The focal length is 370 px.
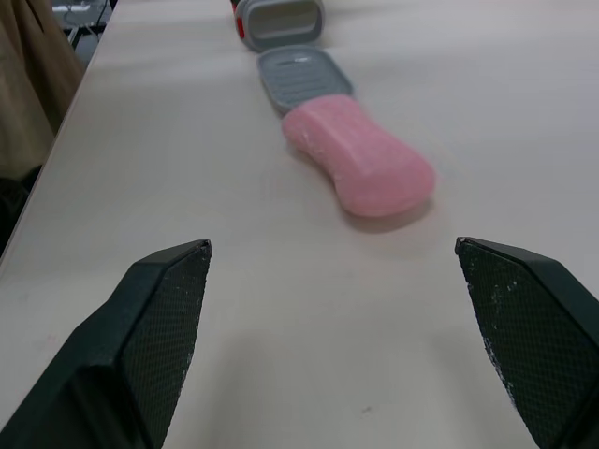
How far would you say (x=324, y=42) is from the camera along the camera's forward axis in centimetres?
30.2

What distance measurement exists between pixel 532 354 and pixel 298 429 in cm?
6.5

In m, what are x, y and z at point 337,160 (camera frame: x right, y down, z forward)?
(0.016, -0.029, 0.167)

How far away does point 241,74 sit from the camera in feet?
0.903

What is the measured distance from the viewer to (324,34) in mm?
314

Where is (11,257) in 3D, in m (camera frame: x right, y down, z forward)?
(-0.130, 0.015, 0.161)

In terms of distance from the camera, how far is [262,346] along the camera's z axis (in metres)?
0.118

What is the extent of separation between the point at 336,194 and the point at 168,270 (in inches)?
4.65

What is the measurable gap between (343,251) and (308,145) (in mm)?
61

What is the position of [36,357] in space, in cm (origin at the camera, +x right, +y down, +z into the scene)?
(-9.2, 4.6, 12.4)

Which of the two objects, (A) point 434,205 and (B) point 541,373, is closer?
(B) point 541,373

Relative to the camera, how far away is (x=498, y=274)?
83mm

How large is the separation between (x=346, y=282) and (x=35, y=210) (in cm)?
16.1

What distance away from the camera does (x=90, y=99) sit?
260mm

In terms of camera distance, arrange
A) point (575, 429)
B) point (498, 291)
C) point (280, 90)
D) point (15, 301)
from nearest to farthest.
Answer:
point (575, 429), point (498, 291), point (15, 301), point (280, 90)

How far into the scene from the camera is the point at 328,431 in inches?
4.11

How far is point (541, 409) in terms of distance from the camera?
68 millimetres

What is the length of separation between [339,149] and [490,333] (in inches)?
4.16

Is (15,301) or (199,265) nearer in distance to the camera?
(199,265)

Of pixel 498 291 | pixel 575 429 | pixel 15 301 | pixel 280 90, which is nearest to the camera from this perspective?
pixel 575 429

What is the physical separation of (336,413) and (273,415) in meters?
0.019

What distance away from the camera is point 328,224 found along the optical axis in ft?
0.548

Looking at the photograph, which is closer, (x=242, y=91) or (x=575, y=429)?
(x=575, y=429)
